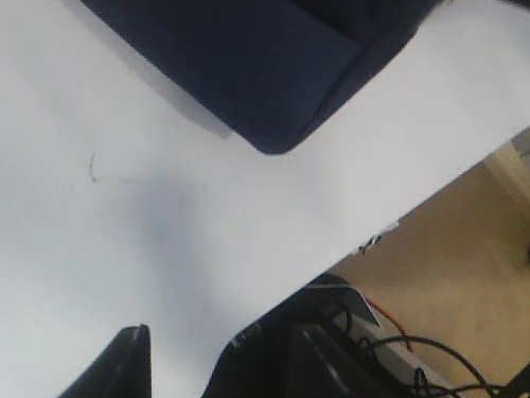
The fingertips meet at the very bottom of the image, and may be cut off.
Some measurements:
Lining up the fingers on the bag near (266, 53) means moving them 0.023 m to the right and 0.063 m up.
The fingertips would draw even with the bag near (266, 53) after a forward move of 0.169 m.
